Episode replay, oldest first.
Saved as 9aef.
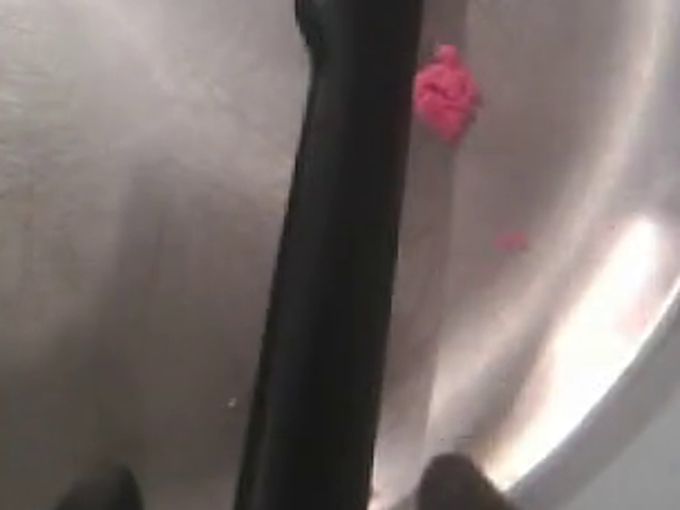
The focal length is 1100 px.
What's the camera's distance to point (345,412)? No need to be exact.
15 centimetres
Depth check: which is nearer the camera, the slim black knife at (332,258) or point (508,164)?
the slim black knife at (332,258)
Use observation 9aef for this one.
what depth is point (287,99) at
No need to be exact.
20 centimetres
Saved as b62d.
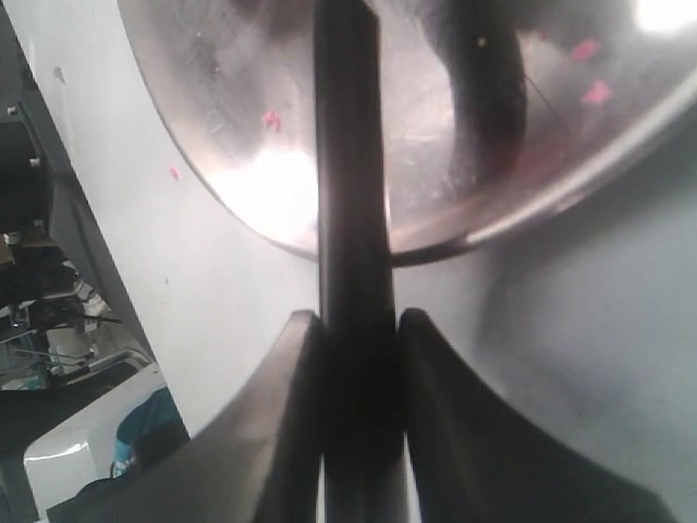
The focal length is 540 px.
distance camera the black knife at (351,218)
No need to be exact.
10 centimetres
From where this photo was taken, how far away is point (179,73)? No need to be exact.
19 centimetres
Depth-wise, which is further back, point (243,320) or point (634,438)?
point (243,320)
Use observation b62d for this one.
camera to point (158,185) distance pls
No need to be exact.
27 centimetres
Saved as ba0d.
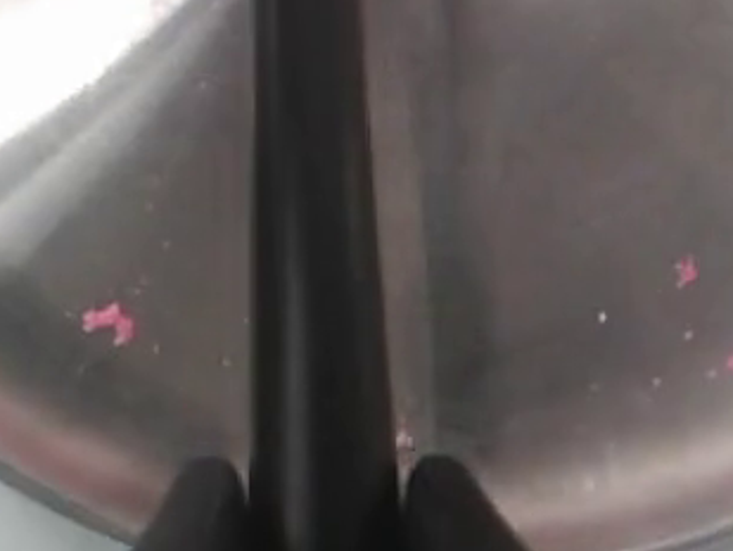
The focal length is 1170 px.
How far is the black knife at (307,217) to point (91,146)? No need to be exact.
9 centimetres
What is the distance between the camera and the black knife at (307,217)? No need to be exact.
12 centimetres
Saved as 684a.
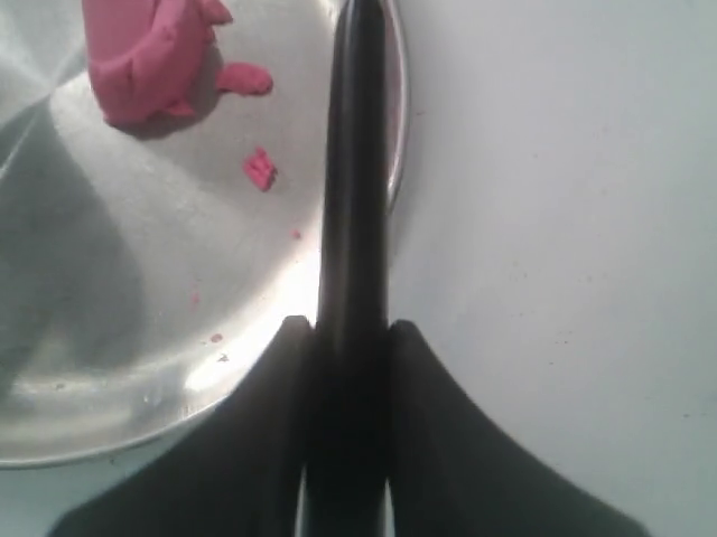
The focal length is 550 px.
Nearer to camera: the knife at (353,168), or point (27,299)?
the knife at (353,168)
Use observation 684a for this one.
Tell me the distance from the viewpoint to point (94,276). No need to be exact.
20 centimetres
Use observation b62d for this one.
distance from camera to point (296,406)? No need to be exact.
8 centimetres
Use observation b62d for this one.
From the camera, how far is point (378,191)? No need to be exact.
10 centimetres
